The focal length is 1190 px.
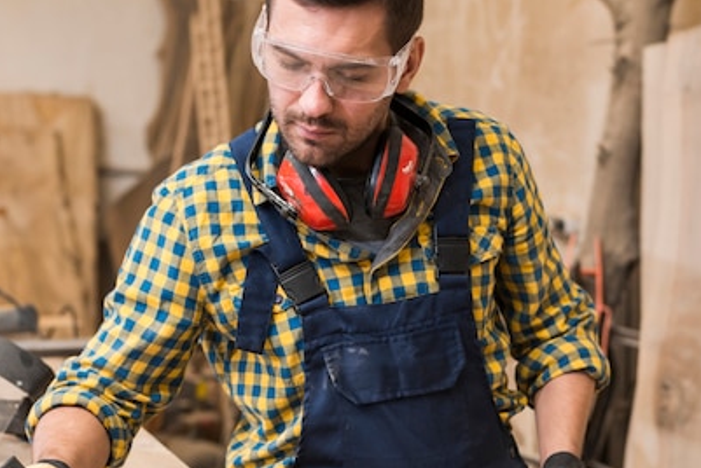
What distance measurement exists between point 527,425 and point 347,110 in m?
2.05

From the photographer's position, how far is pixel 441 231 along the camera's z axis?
206 cm

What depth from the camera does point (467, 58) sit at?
4.58 m

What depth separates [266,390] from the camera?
202 cm

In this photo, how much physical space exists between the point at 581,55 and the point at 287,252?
2.12 metres

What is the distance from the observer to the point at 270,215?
79.0 inches

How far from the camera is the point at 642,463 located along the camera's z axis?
3.17 metres

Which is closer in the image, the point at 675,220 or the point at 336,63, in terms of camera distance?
the point at 336,63

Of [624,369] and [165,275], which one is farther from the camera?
[624,369]

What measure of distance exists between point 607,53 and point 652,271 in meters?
0.84

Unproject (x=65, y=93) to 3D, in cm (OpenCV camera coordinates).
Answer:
(-175, -86, 741)

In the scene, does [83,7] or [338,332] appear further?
[83,7]

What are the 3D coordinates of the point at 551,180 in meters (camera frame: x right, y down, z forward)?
(0.68, -0.18, 3.99)

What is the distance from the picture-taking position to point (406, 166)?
2.04 meters

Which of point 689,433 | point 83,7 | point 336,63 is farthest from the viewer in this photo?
point 83,7

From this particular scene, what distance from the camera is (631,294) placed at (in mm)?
3414

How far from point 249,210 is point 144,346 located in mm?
289

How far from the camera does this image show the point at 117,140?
7.59 m

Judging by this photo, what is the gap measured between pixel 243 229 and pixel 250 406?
12.0 inches

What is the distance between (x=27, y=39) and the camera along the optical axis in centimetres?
730

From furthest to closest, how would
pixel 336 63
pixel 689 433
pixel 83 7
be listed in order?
pixel 83 7 > pixel 689 433 > pixel 336 63

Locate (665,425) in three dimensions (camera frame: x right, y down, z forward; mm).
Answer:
(833, 506, 3106)

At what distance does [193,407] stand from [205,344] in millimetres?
4265
